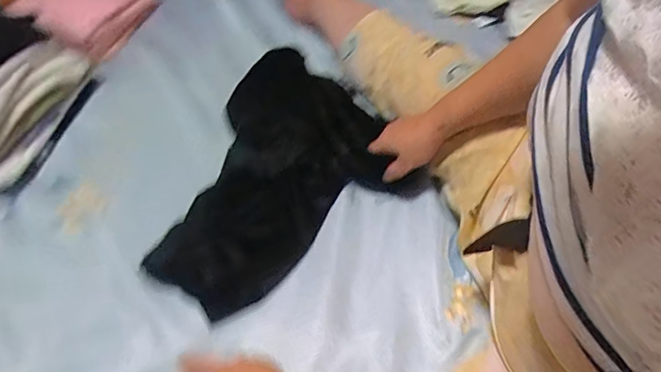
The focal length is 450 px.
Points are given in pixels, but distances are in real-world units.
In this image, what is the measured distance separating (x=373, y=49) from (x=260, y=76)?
18.9 cm

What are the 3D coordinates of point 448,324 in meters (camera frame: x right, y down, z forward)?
(0.146, 0.171, 0.554)

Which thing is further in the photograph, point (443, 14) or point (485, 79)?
point (443, 14)

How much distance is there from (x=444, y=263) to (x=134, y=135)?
2.255 ft

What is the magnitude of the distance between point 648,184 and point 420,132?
1.194 ft

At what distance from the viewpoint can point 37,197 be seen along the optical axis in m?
0.693

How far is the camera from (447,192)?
636 millimetres

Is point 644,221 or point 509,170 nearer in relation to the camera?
point 644,221

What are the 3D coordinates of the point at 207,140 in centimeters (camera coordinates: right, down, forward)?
(-30.8, -11.3, 112.7)

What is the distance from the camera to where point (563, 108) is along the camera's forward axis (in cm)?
28.4

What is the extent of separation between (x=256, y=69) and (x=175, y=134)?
38.6 centimetres

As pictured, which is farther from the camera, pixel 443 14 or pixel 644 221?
pixel 443 14

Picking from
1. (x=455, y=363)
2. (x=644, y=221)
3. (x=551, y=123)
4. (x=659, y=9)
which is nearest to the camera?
(x=644, y=221)

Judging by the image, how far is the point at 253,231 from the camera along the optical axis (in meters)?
0.651

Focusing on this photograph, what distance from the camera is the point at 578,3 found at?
447mm

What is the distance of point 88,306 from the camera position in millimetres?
601

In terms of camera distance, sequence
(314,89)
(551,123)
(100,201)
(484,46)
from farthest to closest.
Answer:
(484,46) > (314,89) > (100,201) > (551,123)

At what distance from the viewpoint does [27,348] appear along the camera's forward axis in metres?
0.573

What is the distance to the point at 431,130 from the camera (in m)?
0.571

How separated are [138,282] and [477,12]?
2.523ft

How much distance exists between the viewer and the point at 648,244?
20.4 centimetres

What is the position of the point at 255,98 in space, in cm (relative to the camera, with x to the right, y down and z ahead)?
(-12.4, -14.5, 74.2)

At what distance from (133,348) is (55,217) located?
0.833ft
